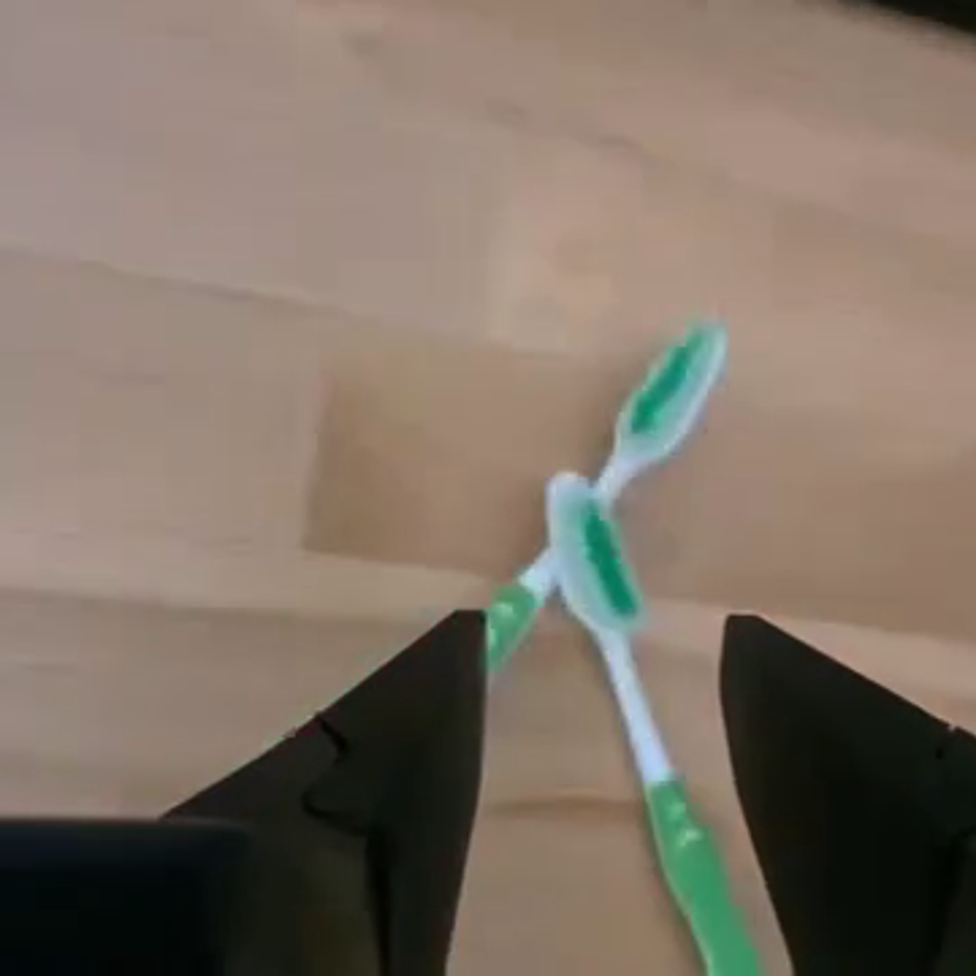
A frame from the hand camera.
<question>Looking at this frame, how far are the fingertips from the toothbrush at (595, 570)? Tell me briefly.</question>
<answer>The toothbrush at (595, 570) lies roughly 6.4 cm from the fingertips.</answer>
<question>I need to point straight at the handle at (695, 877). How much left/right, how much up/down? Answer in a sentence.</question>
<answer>Lining up the fingers on the handle at (695, 877) means moving them 2.5 cm to the right and 7.6 cm down.</answer>
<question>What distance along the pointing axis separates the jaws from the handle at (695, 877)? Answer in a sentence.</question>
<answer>The remaining forward travel before the fingers are even with the handle at (695, 877) is 4.2 cm.</answer>
